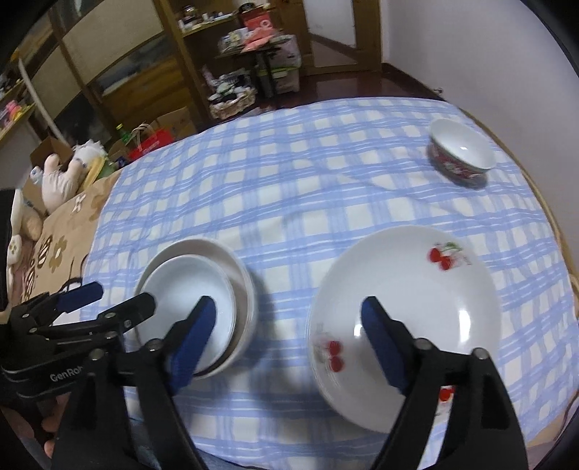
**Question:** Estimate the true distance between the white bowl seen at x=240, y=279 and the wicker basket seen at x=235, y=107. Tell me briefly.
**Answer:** It's about 47.0 inches.

